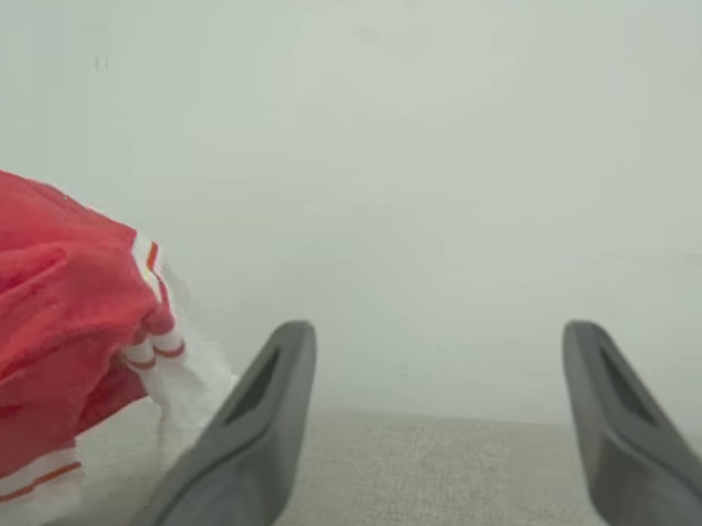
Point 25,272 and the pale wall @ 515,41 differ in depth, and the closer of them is point 25,272.
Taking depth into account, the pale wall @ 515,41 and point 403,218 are 180 mm apart.
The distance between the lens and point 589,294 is 558 mm.
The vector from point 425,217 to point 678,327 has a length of 256 mm.
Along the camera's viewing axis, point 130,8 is 605 mm out.
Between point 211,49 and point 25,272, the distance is 455 mm.
